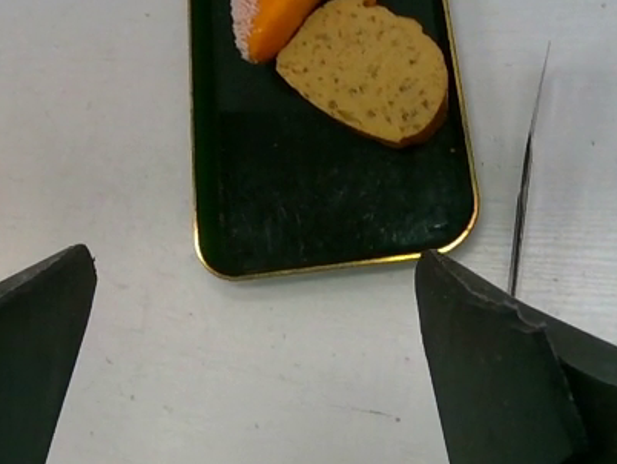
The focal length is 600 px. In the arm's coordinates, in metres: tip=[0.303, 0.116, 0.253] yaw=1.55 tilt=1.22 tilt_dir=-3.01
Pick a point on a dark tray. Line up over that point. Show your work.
Dark tray: at (300, 194)
Where the gripper would land: (420, 333)
Error right in the image ≈ -0.072 m
Error up in the image ≈ 0.092 m
Image right, in the arm's axes = (cos(yaw), sin(yaw)) = (cos(1.55), sin(1.55)) = (0.021, 1.000)
Image up, in the arm's axes = (-sin(yaw), cos(yaw)) = (-1.000, 0.021)
Move = error right × image right + error up × image up = -0.072 × (0.021, 1.000) + 0.092 × (-1.000, 0.021) = (-0.094, -0.070) m
Goal = tip + move = (0.303, 0.116) + (-0.094, -0.070) = (0.209, 0.046) m
Length of the move = √((-0.094)² + (-0.070)²) = 0.117 m
Lined up before moving (within 0.02 m)? 0.117 ≥ 0.02, so no
